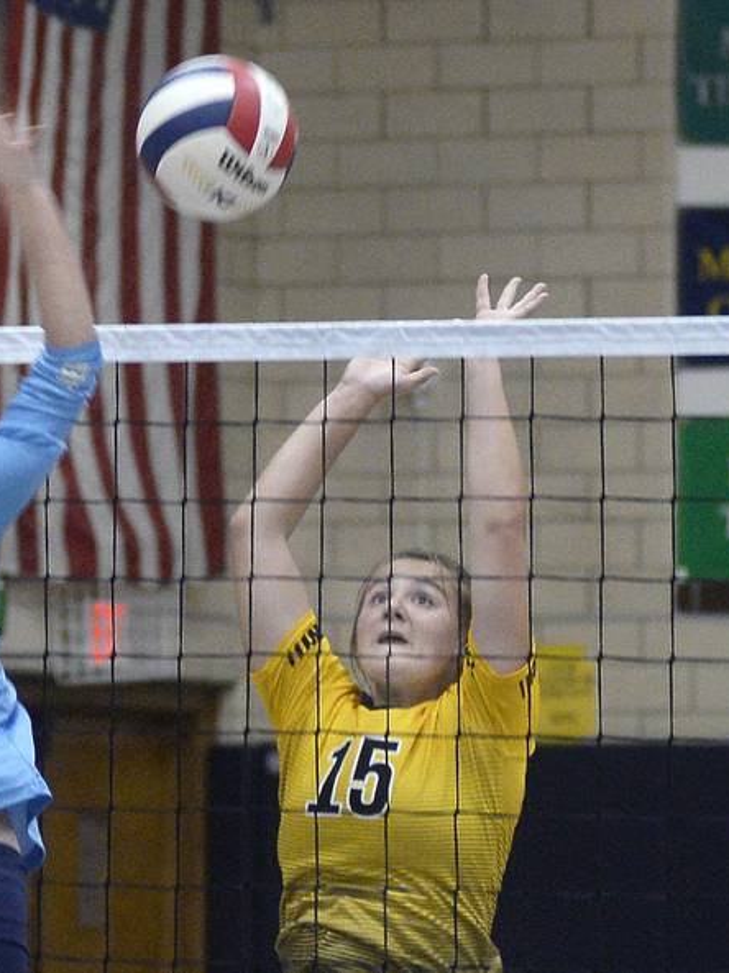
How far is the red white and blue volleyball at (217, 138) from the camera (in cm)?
867.9
